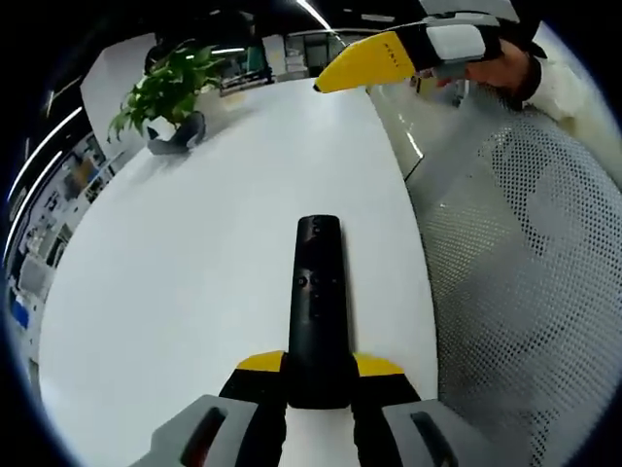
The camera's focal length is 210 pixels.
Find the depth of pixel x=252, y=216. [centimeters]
21.2 centimeters
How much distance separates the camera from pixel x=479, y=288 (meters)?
0.123 meters
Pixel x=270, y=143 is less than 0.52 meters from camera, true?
yes
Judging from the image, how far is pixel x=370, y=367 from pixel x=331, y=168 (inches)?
9.2 inches
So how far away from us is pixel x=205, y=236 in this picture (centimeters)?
20.3 centimeters
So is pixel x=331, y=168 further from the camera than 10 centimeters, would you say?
yes
